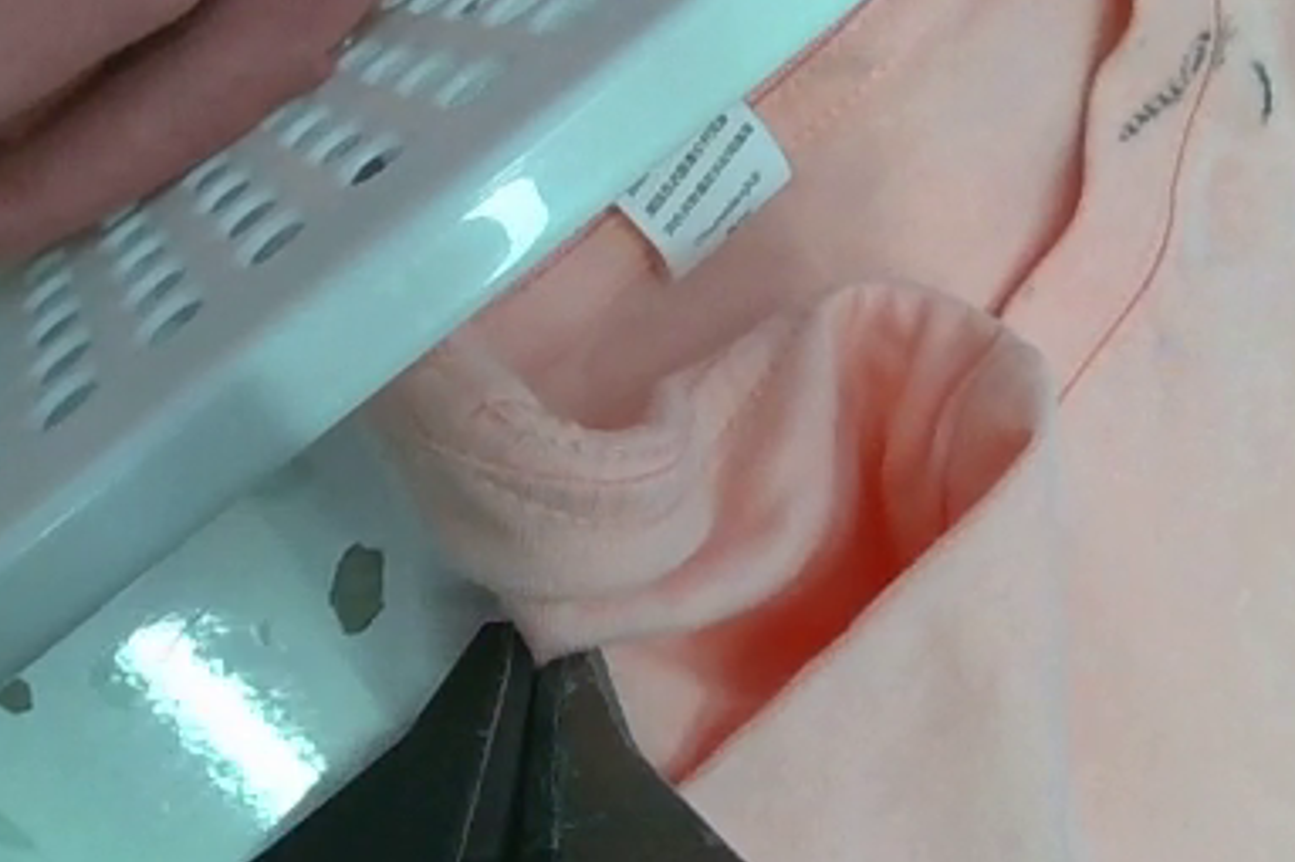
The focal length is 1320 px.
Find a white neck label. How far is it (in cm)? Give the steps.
Pixel: (708, 184)
Edges: (647, 238), (772, 135)
Size in the image = √((772 − 647)² + (238 − 135)²) = 162 px
Real size ≈ 2.4 cm
Distance from the camera = focal length × real size ÷ size in the image = 1320 × 2.4 ÷ 162 = 19.6 cm
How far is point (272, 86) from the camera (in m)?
0.148
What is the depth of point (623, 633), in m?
0.148
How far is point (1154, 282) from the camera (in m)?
0.223
